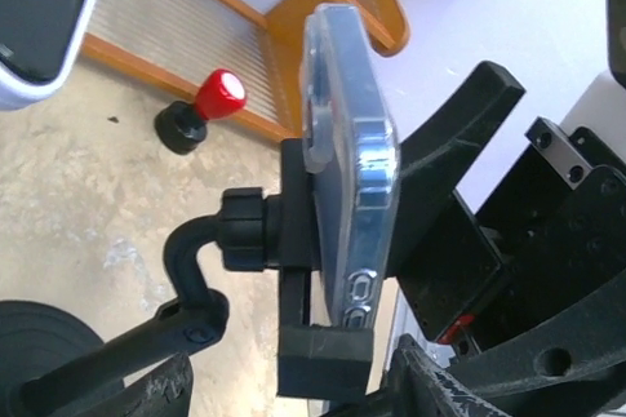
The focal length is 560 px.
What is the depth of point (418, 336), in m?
0.664
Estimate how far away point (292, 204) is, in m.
0.160
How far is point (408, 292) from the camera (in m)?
0.241
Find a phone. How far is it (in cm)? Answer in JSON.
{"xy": [351, 141], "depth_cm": 11.3}
